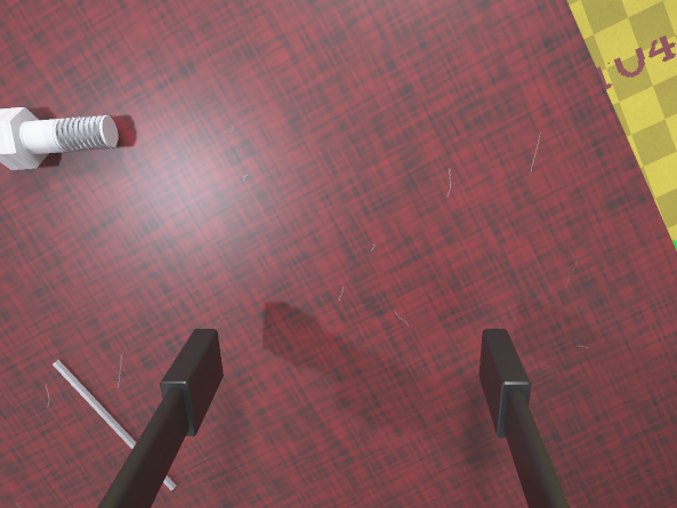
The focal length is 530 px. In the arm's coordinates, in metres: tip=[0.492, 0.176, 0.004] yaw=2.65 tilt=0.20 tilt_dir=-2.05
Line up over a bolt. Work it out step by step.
Bolt: pixel (49, 136)
Spot straight below the gripper: (354, 321)
Offset right in the picture ≈ -0.105 m
Offset up in the picture ≈ 0.072 m
Picture right, in the arm's axes = (cos(yaw), sin(yaw)) = (cos(2.65), sin(2.65)) = (-0.882, 0.472)
Picture up, in the arm's axes = (-sin(yaw), cos(yaw)) = (-0.472, -0.882)
Move = offset right × picture right + offset up × picture up = -0.105 × (-0.882, 0.472) + 0.072 × (-0.472, -0.882) = (0.059, -0.113) m
New position = tip + move = (0.492, 0.176) + (0.059, -0.113) = (0.551, 0.063) m
Length of the move = √(0.059² + (-0.113)²) = 0.127 m
Already lined up (within 0.02 m)? 0.127 ≥ 0.02, so no
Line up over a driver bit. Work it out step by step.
Driver bit: pixel (102, 411)
Spot straight below the gripper: (354, 321)
Offset right in the picture ≈ -0.105 m
Offset up in the picture ≈ -0.038 m
Picture right, in the arm's axes = (cos(yaw), sin(yaw)) = (cos(2.65), sin(2.65)) = (-0.882, 0.472)
Picture up, in the arm's axes = (-sin(yaw), cos(yaw)) = (-0.472, -0.882)
Move = offset right × picture right + offset up × picture up = -0.105 × (-0.882, 0.472) + (-0.038) × (-0.472, -0.882) = (0.111, -0.016) m
New position = tip + move = (0.492, 0.176) + (0.111, -0.016) = (0.603, 0.160) m
Length of the move = √(0.111² + (-0.016)²) = 0.112 m
Already lined up (within 0.02 m)? 0.112 ≥ 0.02, so no
